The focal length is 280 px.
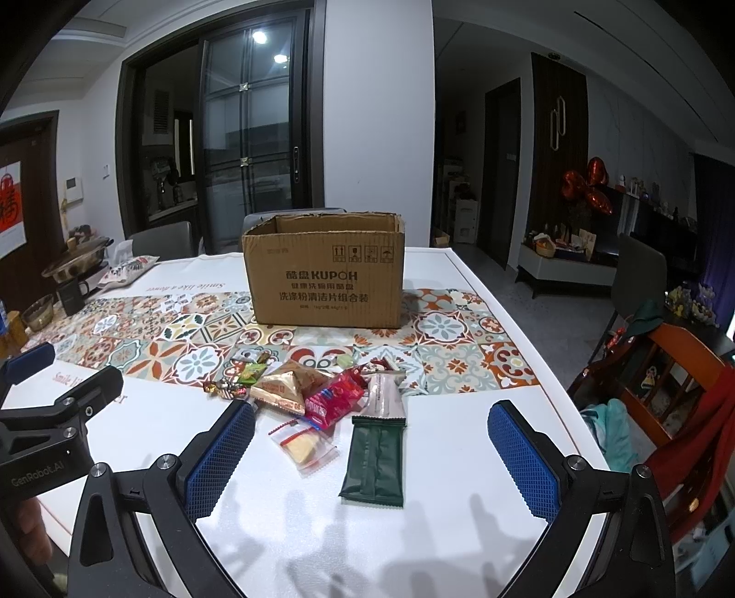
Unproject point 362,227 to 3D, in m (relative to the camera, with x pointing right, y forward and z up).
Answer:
(-0.016, 0.488, 0.159)

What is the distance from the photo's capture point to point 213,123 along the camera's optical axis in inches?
48.79

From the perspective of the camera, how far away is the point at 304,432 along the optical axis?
0.829 feet

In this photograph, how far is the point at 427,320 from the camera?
0.45 metres

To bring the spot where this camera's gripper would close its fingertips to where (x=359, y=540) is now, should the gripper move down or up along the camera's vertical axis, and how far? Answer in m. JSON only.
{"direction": "down", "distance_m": 0.138}

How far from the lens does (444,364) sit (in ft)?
1.18

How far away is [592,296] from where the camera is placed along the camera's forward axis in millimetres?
2232

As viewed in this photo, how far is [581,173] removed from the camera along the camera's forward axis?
185.5cm

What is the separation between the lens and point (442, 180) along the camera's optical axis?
3.49 meters

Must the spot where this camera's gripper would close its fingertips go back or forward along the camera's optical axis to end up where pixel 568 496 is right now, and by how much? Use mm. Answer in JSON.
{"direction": "back", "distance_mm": 80}

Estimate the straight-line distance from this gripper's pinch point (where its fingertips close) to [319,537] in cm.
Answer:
14.9

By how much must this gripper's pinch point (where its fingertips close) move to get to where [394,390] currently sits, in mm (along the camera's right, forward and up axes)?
(23, 161, -40)

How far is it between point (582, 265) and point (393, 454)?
2607 millimetres

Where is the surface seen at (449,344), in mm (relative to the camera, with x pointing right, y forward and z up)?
(111, 398, -40)

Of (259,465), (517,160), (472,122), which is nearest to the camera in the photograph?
(259,465)

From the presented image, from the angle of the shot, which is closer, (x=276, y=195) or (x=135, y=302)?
(x=135, y=302)

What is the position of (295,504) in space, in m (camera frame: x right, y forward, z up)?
(-0.065, 0.196, -0.159)

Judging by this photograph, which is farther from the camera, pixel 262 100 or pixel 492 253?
pixel 492 253

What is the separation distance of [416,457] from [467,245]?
360.2 centimetres

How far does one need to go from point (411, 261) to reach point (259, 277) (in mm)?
423

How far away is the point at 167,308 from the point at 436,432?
571mm

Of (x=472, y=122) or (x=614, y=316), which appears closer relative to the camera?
(x=614, y=316)

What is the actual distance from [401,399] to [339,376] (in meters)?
0.07

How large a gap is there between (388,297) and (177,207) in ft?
8.82

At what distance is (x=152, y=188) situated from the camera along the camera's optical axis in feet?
6.79

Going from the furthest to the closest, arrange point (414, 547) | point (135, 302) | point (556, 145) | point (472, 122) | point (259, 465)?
point (472, 122), point (556, 145), point (135, 302), point (259, 465), point (414, 547)

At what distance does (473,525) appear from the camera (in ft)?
0.58
